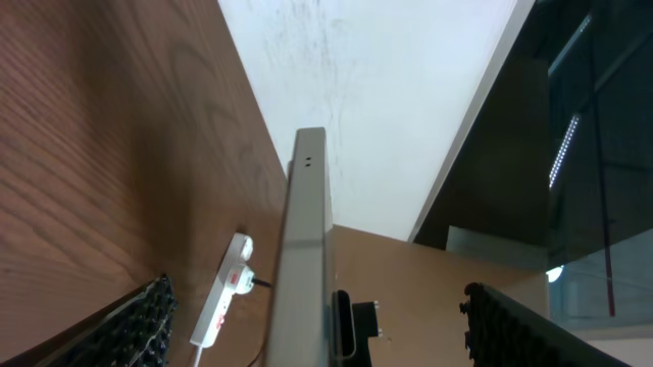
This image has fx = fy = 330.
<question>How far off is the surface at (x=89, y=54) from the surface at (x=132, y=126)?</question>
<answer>Somewhere around 81 millimeters.</answer>
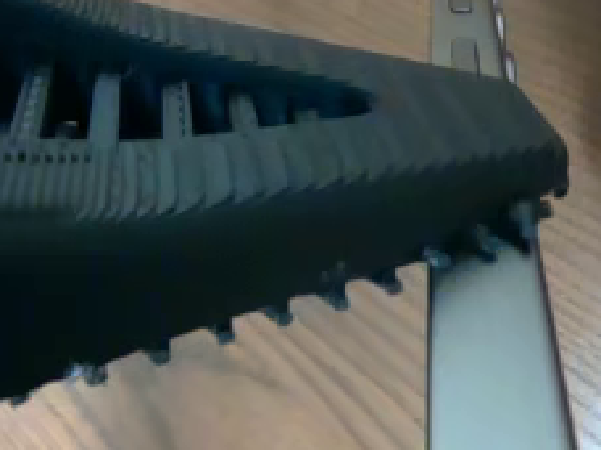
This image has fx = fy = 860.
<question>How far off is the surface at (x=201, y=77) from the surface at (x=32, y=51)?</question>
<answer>Somewhere around 12 millimeters.</answer>
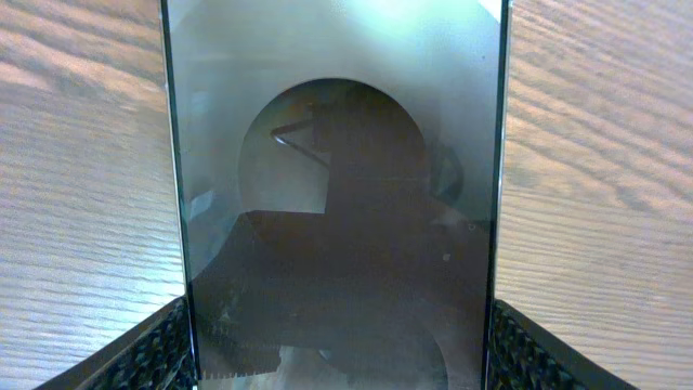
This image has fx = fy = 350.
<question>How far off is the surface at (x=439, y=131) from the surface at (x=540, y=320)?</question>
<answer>Somewhere around 175 millimeters.</answer>
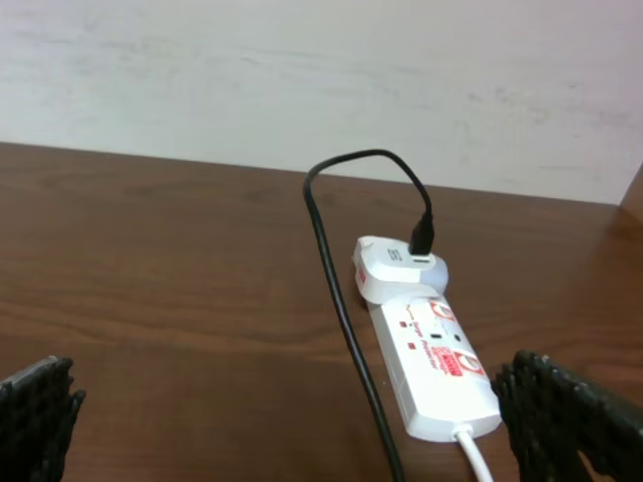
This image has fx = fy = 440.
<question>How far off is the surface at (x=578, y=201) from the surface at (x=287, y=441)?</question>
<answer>Somewhere around 600 millimeters.</answer>
